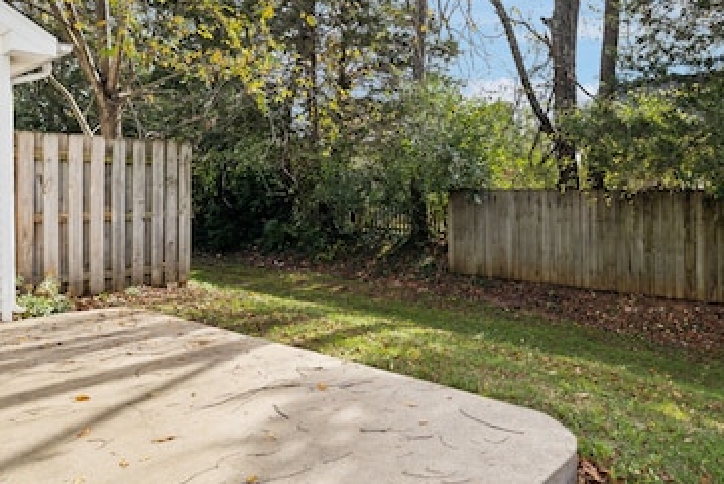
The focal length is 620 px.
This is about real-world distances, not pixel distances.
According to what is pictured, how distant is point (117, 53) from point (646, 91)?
6.54 m

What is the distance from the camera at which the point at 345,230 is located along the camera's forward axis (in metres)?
11.5

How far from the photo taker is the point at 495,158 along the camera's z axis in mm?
9656

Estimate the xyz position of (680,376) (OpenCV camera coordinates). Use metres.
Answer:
(2.71, 1.13, 5.30)

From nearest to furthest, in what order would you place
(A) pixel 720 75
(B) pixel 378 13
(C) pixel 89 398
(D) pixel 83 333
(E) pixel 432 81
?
(C) pixel 89 398 → (D) pixel 83 333 → (A) pixel 720 75 → (E) pixel 432 81 → (B) pixel 378 13

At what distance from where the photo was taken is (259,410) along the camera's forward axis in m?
3.39

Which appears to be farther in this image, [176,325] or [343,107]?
[343,107]

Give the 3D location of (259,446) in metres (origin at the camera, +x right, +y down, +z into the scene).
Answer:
(-0.46, 0.91, 2.92)

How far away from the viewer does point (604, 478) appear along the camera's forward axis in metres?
2.95

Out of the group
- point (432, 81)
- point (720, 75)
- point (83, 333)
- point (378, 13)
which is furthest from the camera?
point (378, 13)

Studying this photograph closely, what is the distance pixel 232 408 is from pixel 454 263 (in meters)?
6.78

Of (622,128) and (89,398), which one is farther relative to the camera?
(622,128)

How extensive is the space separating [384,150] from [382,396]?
7327mm

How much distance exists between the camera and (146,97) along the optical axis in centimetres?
924

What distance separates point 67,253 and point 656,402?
20.0ft

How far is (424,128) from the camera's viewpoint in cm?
972

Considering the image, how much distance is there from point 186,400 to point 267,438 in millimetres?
758

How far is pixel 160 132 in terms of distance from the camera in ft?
41.7

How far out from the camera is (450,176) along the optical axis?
9.45m

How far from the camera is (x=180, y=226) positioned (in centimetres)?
830

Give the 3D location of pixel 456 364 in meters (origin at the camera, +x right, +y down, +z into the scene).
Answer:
(0.70, 0.88, 4.61)

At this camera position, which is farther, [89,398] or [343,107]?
[343,107]

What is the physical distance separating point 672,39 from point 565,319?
3755 mm
